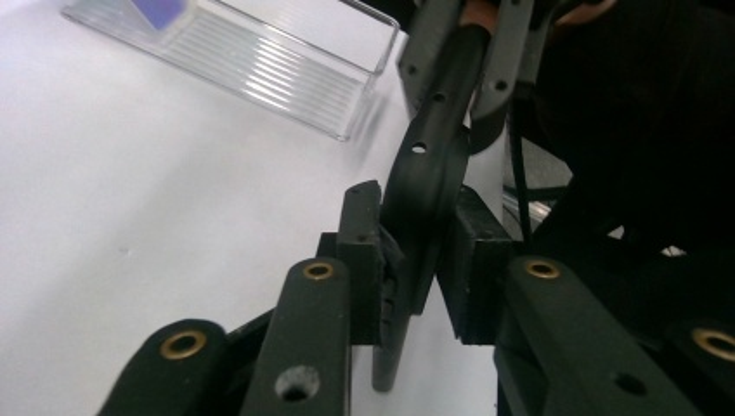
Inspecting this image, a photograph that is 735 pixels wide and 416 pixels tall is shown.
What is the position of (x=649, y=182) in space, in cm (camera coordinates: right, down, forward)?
(23.0, -2.1, 30.5)

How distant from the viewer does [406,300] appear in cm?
10.6

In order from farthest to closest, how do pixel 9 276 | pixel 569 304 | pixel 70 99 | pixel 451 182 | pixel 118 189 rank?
pixel 70 99 → pixel 118 189 → pixel 9 276 → pixel 451 182 → pixel 569 304

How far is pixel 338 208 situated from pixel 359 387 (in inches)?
4.97

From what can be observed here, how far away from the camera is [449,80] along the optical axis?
0.329ft

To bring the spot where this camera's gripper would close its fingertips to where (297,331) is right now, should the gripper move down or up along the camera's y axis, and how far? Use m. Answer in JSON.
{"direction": "down", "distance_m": 0.017}

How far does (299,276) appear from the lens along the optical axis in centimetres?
7.3

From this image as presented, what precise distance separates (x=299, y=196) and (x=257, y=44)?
0.583 ft

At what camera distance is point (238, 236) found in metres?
0.246

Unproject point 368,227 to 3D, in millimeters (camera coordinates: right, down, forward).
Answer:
(0, 4, 86)

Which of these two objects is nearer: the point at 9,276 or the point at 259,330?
the point at 259,330

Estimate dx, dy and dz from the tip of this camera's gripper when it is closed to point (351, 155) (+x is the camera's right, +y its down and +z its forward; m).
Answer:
(-0.024, -0.048, 0.214)

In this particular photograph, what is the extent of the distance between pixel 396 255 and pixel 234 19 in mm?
364

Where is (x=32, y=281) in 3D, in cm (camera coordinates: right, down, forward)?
(-17.2, 3.8, 19.2)

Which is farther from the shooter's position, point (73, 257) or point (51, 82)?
point (51, 82)

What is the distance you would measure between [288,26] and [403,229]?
1.219 ft

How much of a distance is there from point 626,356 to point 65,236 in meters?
0.259

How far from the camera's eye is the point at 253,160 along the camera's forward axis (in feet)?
0.934

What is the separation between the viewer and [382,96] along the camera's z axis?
15.27 inches

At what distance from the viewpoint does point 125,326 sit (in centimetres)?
19.5

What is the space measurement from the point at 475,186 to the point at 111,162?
0.972 ft

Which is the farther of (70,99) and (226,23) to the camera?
(226,23)

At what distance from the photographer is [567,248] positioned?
0.366 m

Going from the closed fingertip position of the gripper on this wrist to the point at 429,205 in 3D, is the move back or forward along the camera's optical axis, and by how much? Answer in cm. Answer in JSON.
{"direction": "back", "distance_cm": 2.3}

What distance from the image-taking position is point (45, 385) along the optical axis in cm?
17.1

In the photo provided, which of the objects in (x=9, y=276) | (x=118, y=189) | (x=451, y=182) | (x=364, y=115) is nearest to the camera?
(x=451, y=182)

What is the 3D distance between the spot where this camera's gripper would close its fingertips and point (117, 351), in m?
0.171
